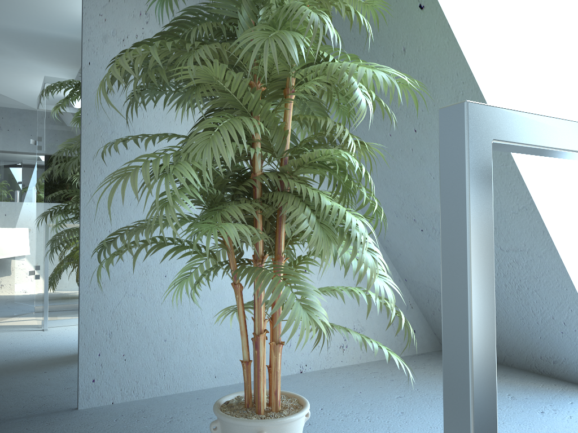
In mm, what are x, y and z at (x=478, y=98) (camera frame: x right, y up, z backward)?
(730, 454, -1930)

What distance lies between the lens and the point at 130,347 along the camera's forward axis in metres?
2.31

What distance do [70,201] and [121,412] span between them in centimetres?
95

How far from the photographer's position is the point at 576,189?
2.19 m

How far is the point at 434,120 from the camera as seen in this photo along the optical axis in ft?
7.07

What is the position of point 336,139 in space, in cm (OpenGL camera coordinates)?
(26, 42, -274)

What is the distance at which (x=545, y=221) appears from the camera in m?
2.07

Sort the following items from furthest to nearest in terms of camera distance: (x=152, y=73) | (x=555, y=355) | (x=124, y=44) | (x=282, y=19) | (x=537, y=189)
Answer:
(x=555, y=355) > (x=124, y=44) > (x=537, y=189) > (x=152, y=73) > (x=282, y=19)

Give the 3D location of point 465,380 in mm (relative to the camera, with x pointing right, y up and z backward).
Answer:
(134, -125, -380)

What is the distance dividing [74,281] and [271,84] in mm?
1332

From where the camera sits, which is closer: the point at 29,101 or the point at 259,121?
the point at 259,121

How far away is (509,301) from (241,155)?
5.78 ft

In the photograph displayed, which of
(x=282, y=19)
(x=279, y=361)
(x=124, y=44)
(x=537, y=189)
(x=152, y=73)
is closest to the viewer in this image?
(x=282, y=19)

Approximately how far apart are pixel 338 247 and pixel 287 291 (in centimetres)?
17

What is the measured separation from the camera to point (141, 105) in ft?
7.78

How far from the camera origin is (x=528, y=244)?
7.21 ft

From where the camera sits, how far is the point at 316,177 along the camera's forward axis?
9.35ft

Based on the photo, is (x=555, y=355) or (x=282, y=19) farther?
(x=555, y=355)

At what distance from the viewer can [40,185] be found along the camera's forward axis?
2.16m

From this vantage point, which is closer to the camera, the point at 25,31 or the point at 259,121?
the point at 259,121

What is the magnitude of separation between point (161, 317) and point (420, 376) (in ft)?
4.57

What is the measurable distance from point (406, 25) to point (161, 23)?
119 centimetres

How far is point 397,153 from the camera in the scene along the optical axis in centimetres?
246
